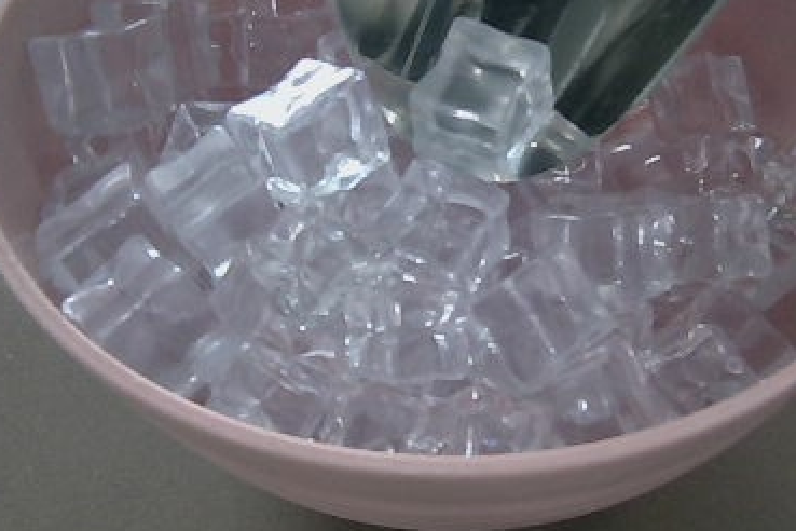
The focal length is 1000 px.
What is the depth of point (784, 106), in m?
0.259
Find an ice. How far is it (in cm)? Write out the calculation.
Position in the image: (318, 130)
Endpoints: (266, 165), (369, 95)
Size in pixels = sqrt((369 - 266)^2 + (165 - 95)^2) = 125 px
Physical size ≈ 2.7 cm
Depth = focal length * physical size / size in pixels = 1000 * 2.7 / 125 = 21.6 cm
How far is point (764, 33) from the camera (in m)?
0.264
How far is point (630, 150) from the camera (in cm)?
26.7
